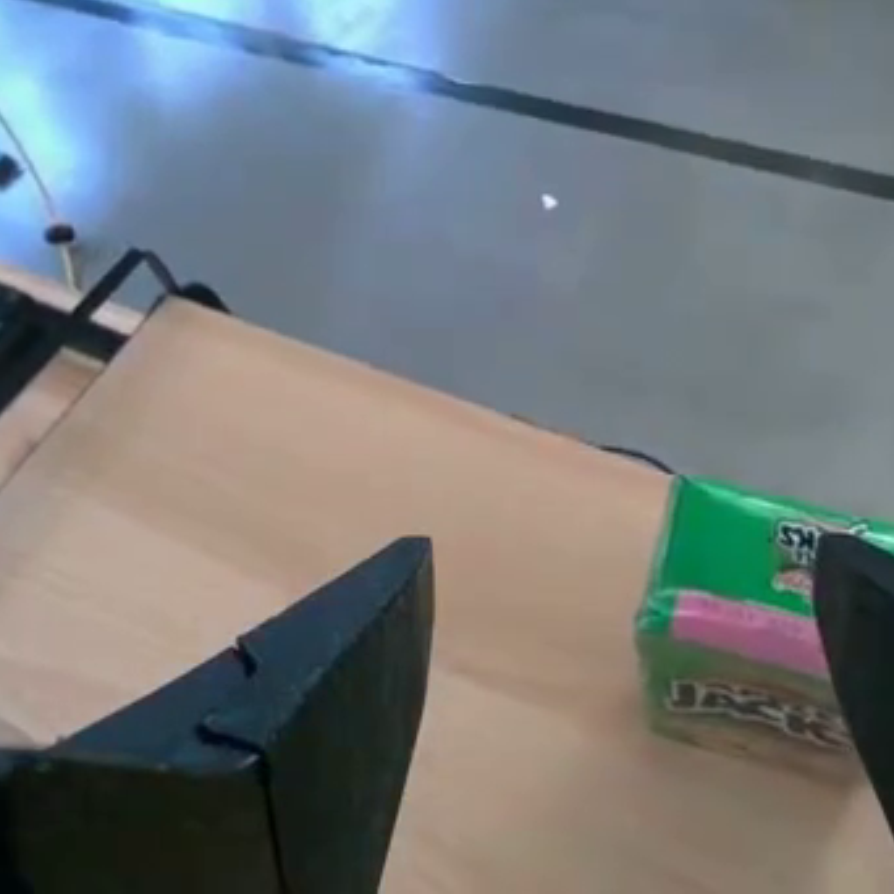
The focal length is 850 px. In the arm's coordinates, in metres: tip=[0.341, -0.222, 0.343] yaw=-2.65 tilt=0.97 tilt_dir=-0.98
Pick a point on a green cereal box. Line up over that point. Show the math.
Green cereal box: at (738, 693)
Going straight down, the gripper lands at: (676, 835)
Gap right in the picture ≈ 0.019 m
Gap up in the picture ≈ 0.020 m
Picture right, in the arm's axes = (cos(yaw), sin(yaw)) = (cos(-2.65), sin(-2.65)) = (-0.882, -0.472)
Picture up, in the arm's axes = (-sin(yaw), cos(yaw)) = (0.472, -0.882)
Move = gap right × picture right + gap up × picture up = 0.019 × (-0.882, -0.472) + 0.020 × (0.472, -0.882) = (-0.007, -0.027) m
Goal = tip + move = (0.341, -0.222) + (-0.007, -0.027) = (0.334, -0.249) m
Length of the move = √((-0.007)² + (-0.027)²) = 0.028 m
Lined up before the move (within 0.02 m)? 0.028 ≥ 0.02, so no
